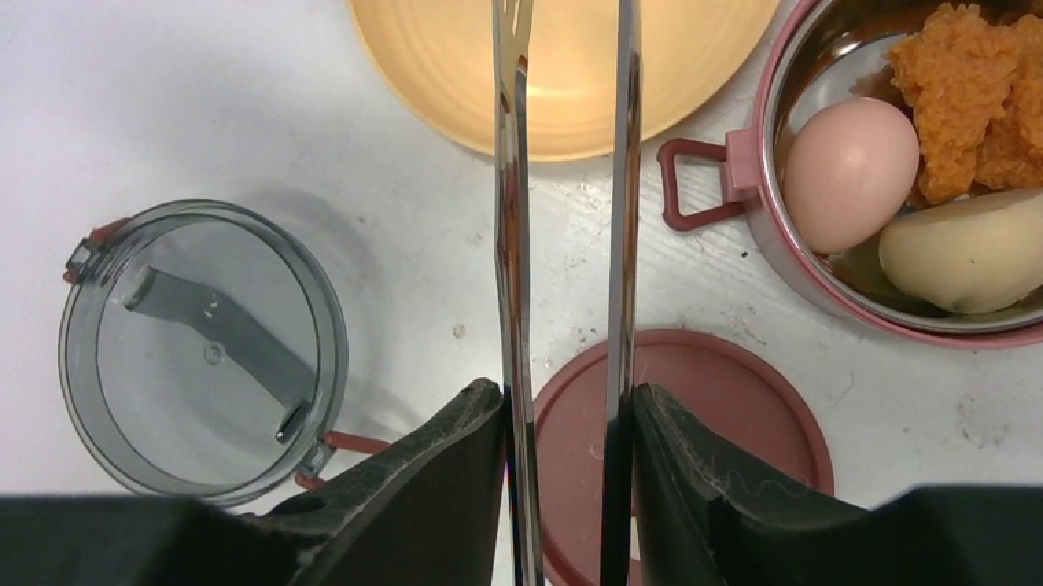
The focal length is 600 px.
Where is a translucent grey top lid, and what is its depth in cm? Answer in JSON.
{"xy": [203, 336], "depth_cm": 31.7}
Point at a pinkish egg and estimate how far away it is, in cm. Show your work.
Location: (854, 155)
Edge pixels: (802, 127), (893, 217)
Size in the image = √((893 − 802)² + (217 − 127)²) = 128 px
Physical size ≈ 4.7 cm
Depth = focal length × physical size ÷ size in the image = 600 × 4.7 ÷ 128 = 22.0 cm
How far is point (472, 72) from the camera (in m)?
0.279
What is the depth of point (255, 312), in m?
0.315
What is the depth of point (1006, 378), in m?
0.252
